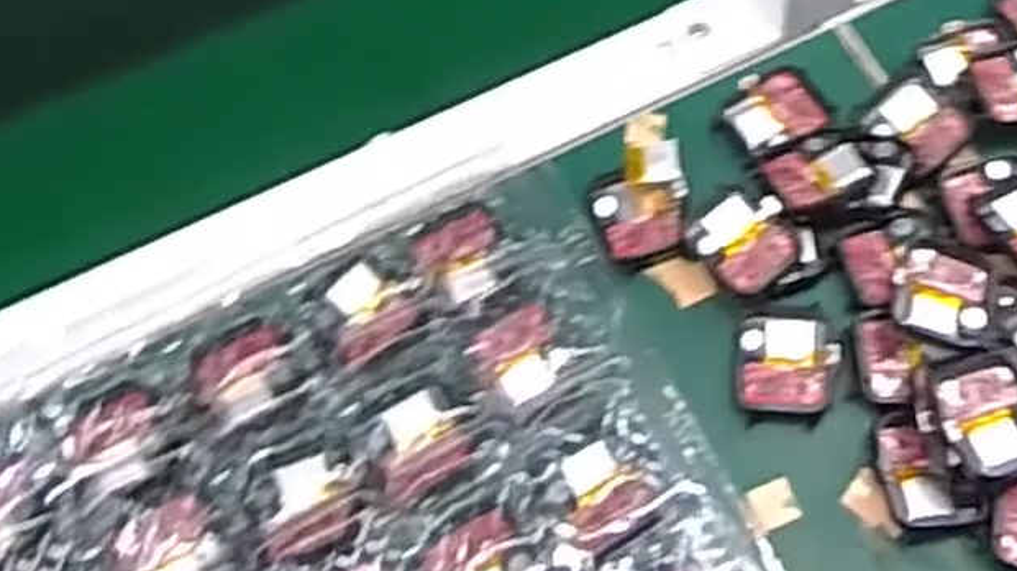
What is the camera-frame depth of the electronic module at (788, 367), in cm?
43.4
